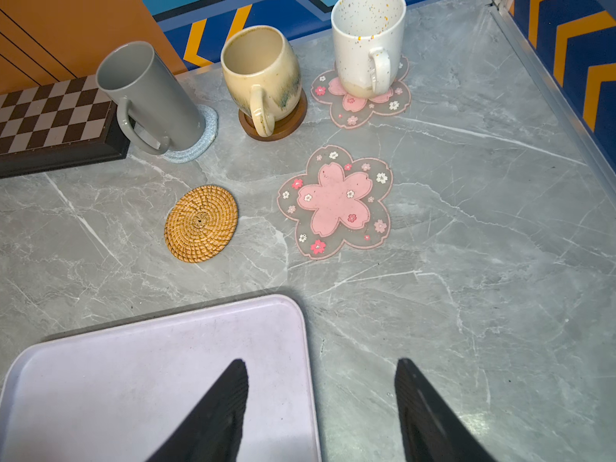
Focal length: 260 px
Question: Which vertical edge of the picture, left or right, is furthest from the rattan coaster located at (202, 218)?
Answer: right

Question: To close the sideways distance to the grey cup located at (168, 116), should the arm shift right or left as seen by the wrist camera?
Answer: left

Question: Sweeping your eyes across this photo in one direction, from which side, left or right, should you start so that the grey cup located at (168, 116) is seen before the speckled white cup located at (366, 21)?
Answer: left

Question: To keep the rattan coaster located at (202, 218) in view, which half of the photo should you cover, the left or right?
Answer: right

